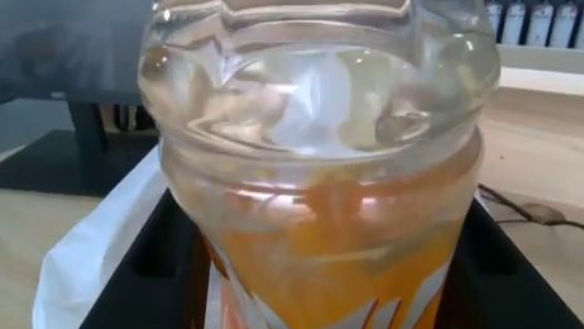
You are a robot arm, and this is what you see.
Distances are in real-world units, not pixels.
1. What's the length of the vector from the point at (489, 323) to the point at (544, 61)? Answer in a sentence.
The point at (489, 323) and the point at (544, 61) sit about 0.405m from each other.
2. What's the length of the vector from the point at (85, 13) to the point at (27, 47)? Answer in a sentence.
The point at (85, 13) and the point at (27, 47) sit about 0.093m from each other.
3. What's the length of the vector from the point at (38, 0) to the point at (536, 296)? Answer in a sentence.
The point at (38, 0) and the point at (536, 296) sit about 0.596m from each other.
4. Tell me the distance from the camera to the point at (38, 0). Answer in a sentence.
In this image, the depth of the point at (38, 0) is roughly 0.497m.
5. The point at (27, 47) further away than the point at (536, 296)? Answer yes or no.
Yes.
